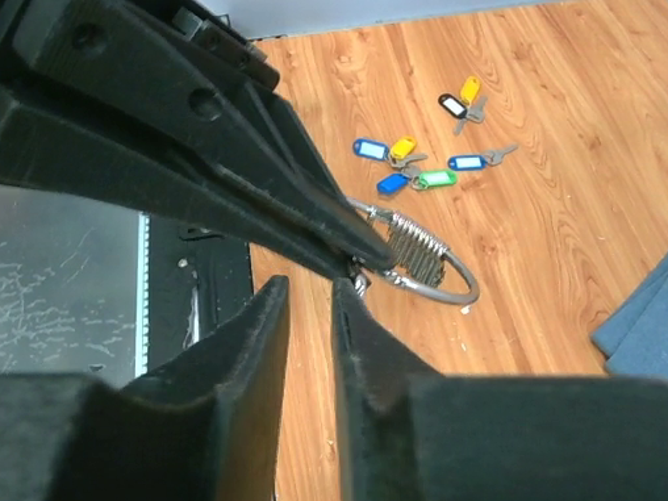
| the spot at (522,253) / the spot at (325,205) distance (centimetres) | 49 |
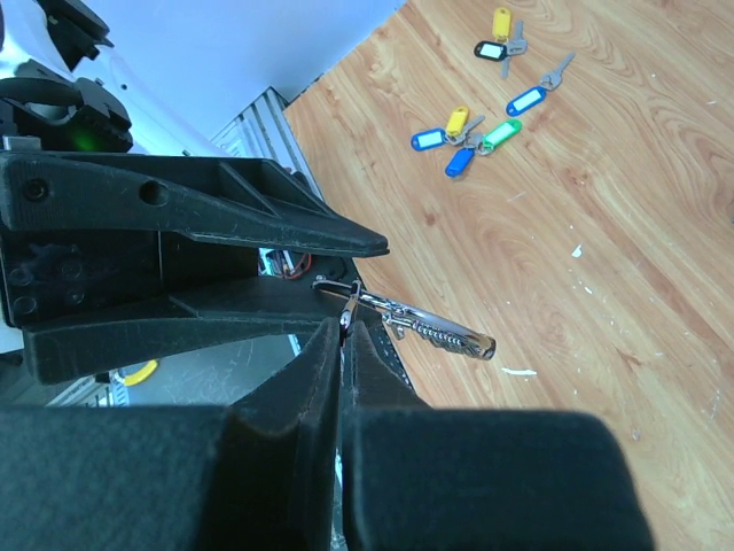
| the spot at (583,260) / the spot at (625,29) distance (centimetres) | 28 |
